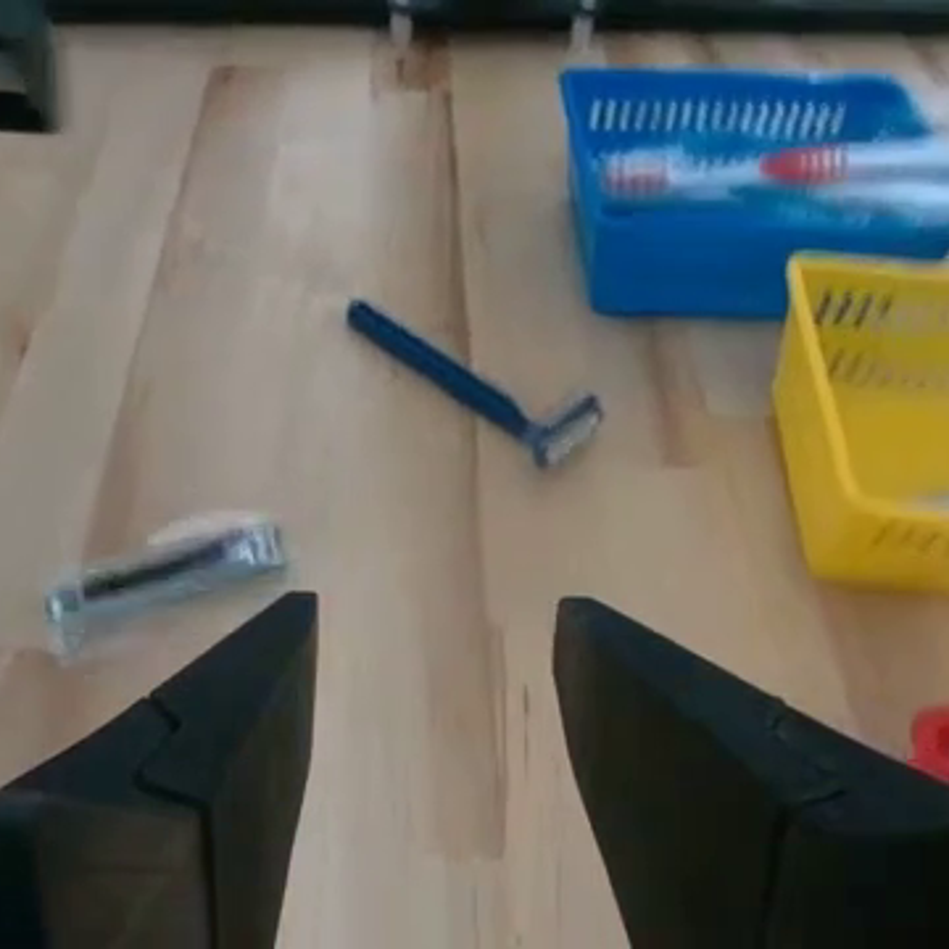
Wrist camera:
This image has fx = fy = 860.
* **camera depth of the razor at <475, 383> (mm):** 331
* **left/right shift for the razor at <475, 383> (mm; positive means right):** 29
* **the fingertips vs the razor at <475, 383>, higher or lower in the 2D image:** lower
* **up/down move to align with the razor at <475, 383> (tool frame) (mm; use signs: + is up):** -25
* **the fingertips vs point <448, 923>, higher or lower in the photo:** higher
